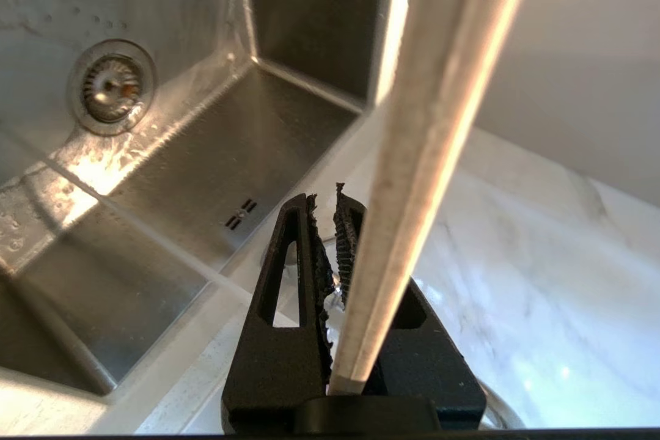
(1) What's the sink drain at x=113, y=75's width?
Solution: To fit around the sink drain at x=113, y=75, the fingers should spread 10.2 cm.
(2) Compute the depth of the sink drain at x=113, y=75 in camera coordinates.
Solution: The scene depth at the sink drain at x=113, y=75 is 45.3 cm.
